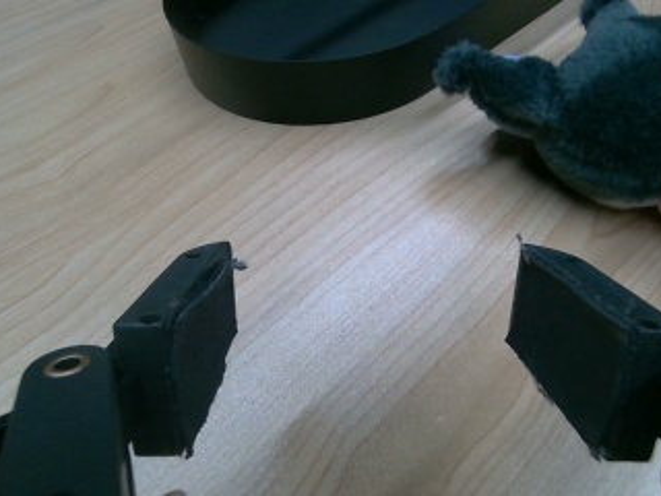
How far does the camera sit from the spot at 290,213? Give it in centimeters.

16.9 cm

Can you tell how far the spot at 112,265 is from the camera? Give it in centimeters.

16.2 cm

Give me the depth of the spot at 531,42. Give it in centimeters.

22.1 cm

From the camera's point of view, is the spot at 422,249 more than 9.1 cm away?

yes

